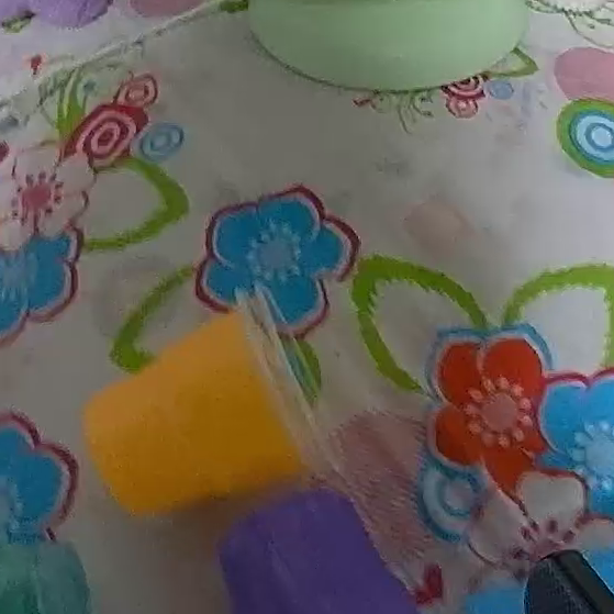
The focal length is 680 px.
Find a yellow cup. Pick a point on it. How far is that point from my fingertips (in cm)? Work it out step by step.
Where the fingertips would meet: at (248, 548), depth ≈ 12.9 cm
Yellow cup: at (208, 422), depth ≈ 22.9 cm
Ahead = object depth - fingertip depth = 22.9 - 12.9 = 10.0 cm
Right of the fingertips ≈ -1.3 cm
Down from the fingertips ≈ -1.6 cm
Distance = sqrt(ahead^2 + right^2 + down^2) = sqrt(10.0^2 + (-1.3)^2 + (-1.6)^2) = 10.2 cm
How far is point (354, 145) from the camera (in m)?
0.339
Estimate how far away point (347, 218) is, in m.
0.322
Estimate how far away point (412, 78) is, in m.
0.346
